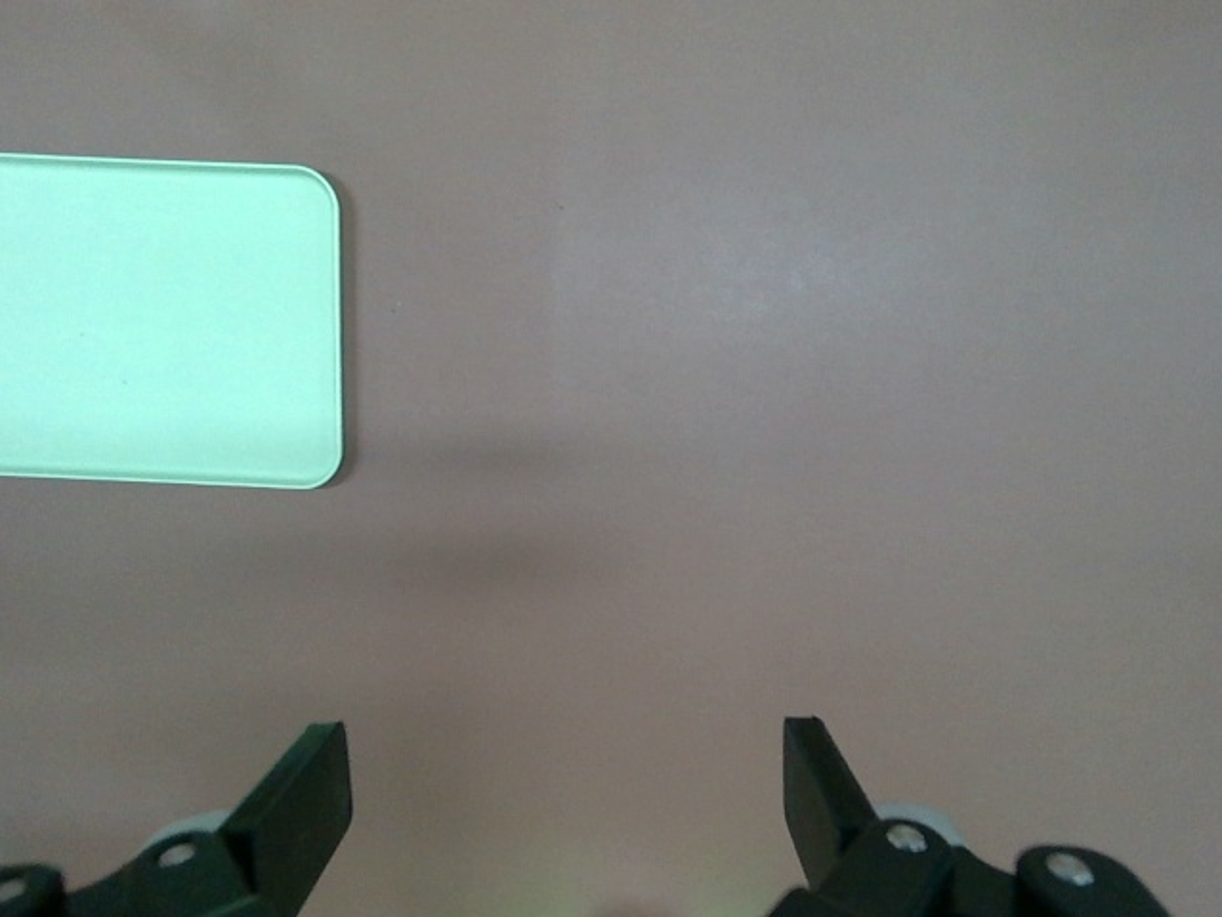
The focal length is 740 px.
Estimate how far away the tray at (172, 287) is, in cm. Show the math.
True span ≈ 26.6 cm
Edge pixels: (170, 163), (170, 482)
Span in pixels = 482 - 163 = 319 px
Distance = focal length · true span / span in pixels = 740 · 26.6 / 319 = 61.7 cm
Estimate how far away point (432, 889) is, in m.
0.696
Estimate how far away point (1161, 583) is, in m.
0.635
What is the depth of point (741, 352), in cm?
61.4
